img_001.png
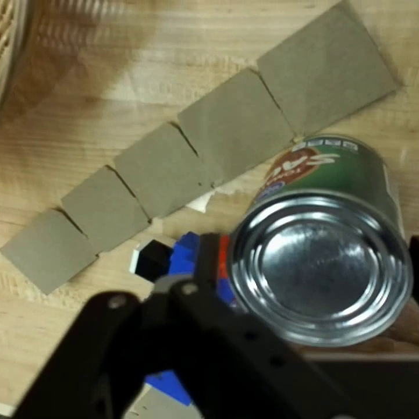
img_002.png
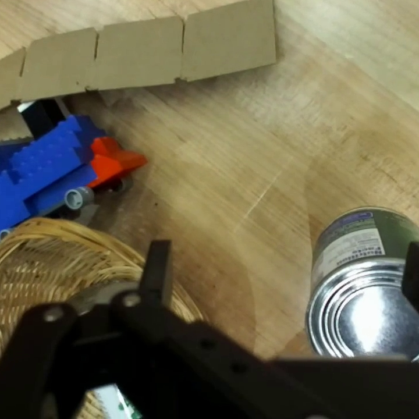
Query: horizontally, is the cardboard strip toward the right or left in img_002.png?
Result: Left.
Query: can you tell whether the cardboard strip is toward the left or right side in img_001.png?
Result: Right.
